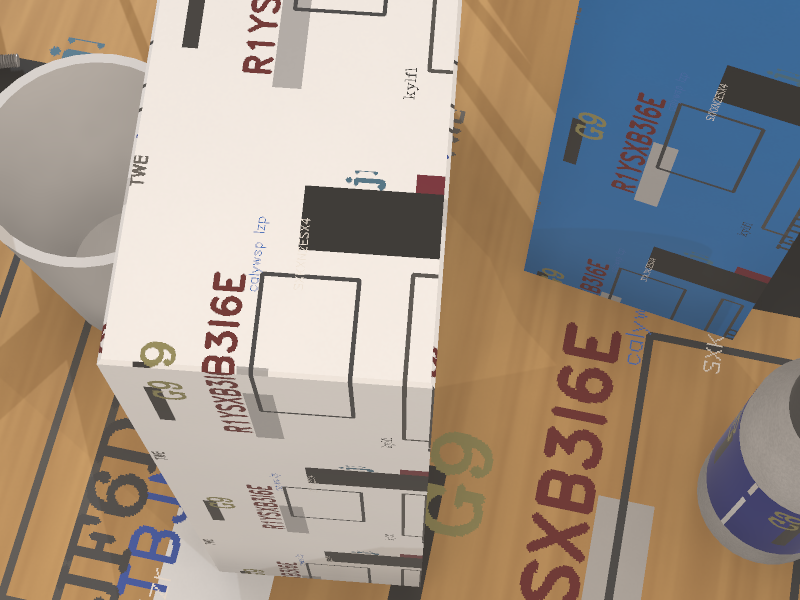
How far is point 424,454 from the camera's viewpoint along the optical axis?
29.5 centimetres

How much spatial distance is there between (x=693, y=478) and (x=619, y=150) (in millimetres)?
121

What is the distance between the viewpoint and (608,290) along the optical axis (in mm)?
460

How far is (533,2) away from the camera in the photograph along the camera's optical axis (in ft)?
1.68

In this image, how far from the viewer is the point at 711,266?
41.9 centimetres

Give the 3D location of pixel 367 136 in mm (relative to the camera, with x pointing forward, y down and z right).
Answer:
(273, -32, -6)

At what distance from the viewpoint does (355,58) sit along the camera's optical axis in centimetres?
28.0

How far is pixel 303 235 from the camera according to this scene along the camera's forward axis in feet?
0.87

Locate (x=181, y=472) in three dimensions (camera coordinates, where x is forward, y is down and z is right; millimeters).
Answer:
(324, 40, -50)

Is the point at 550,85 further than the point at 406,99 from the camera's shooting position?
Yes

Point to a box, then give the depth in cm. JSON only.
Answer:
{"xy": [289, 276], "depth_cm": 26.2}

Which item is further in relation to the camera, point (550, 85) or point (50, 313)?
point (550, 85)

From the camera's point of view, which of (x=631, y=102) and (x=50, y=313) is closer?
(x=631, y=102)

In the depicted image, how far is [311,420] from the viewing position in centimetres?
27.9

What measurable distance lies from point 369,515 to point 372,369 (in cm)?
10.2

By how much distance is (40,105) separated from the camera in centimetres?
41.4

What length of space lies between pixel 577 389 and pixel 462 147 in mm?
95

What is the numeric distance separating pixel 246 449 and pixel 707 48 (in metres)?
0.14
